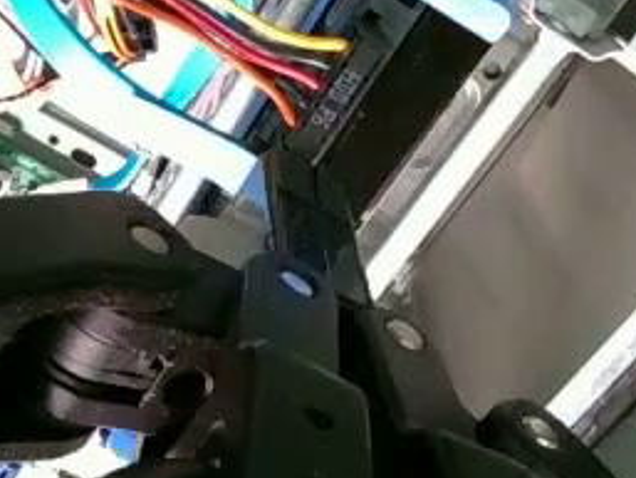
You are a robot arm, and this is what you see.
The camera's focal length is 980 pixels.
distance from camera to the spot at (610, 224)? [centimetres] 24.0cm.
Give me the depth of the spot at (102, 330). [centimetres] 10.9cm.
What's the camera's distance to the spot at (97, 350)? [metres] 0.110m.
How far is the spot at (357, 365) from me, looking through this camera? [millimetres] 124mm.
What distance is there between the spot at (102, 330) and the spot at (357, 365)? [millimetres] 33mm.
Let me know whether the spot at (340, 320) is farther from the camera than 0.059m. Yes.
